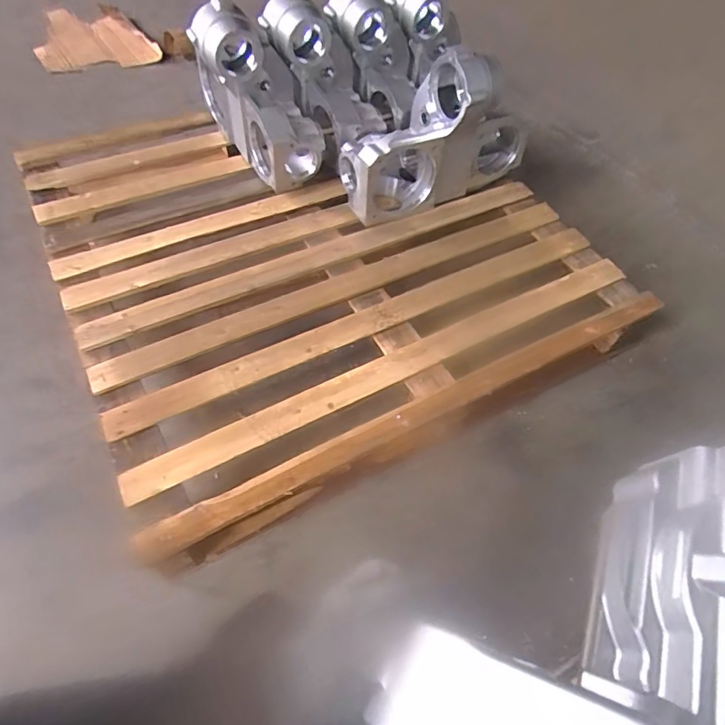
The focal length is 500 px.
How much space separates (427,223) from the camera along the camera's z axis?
117.1cm

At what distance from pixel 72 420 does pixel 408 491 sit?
691 millimetres

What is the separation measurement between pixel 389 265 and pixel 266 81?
50.9 centimetres

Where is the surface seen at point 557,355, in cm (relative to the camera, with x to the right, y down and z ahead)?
(38.6, -1.4, 98.6)

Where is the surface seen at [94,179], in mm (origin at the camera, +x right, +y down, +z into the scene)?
(-671, -457, 1246)

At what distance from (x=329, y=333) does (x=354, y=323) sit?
0.056m

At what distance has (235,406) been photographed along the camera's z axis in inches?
41.90

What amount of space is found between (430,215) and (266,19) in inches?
21.94

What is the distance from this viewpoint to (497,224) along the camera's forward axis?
1.187 metres

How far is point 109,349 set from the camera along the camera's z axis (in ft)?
3.152

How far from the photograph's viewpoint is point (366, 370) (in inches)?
37.27

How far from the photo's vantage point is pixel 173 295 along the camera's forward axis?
1024 mm

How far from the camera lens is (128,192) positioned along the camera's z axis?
1214mm

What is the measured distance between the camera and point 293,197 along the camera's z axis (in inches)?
47.47

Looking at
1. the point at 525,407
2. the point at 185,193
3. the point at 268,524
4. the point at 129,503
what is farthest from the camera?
the point at 185,193

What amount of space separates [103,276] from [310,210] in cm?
48.1

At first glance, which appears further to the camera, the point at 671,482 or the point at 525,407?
the point at 525,407

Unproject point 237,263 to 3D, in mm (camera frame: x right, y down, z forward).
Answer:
(-273, -216, 1089)

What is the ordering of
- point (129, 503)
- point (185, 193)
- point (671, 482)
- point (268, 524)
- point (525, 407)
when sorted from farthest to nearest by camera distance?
point (185, 193), point (525, 407), point (268, 524), point (129, 503), point (671, 482)

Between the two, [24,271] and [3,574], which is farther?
[24,271]

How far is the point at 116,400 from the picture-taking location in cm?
90.2

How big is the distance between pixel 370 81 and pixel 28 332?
0.996 meters

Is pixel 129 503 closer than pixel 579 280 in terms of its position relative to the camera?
Yes
